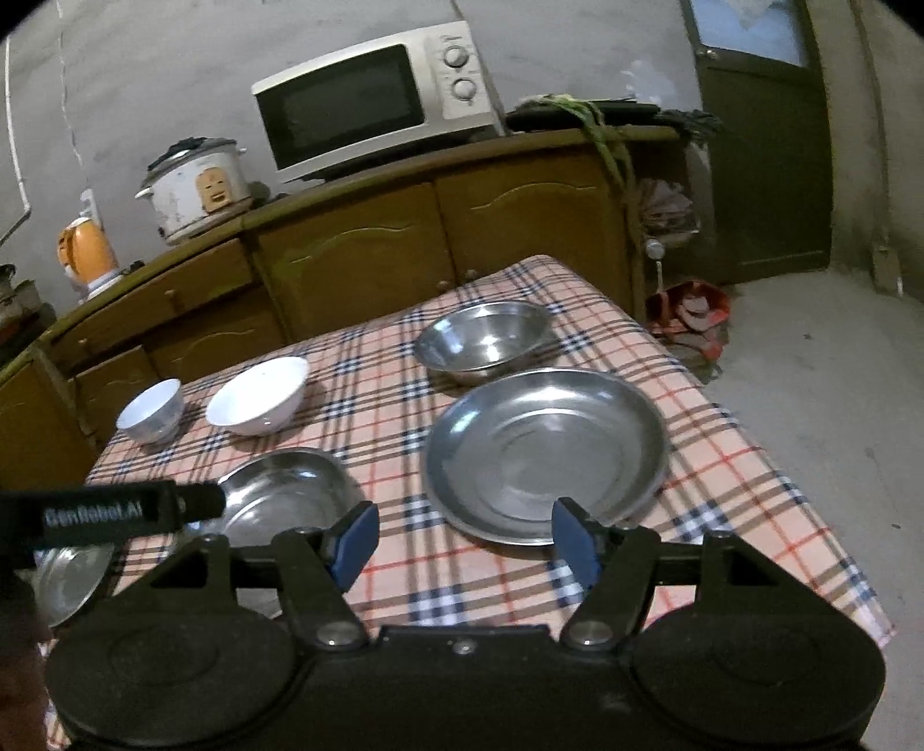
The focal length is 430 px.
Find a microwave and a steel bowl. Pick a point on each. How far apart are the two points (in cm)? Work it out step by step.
Microwave: pixel (335, 113), depth ≈ 69.0 cm
Steel bowl: pixel (479, 342), depth ≈ 54.5 cm
Gap in the image plane ≈ 57.6 cm
Depth gap = 69.0 - 54.5 = 14.5 cm
Total distance = √(gap in the image plane² + depth gap²) = √(57.6² + 14.5²) = 59.4 cm
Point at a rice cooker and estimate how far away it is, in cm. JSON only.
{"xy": [197, 186], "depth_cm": 78.4}
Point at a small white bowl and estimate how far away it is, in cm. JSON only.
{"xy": [152, 415], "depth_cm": 50.4}
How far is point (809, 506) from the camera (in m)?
0.244
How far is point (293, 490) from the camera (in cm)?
40.3
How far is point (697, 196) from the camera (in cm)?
120.4
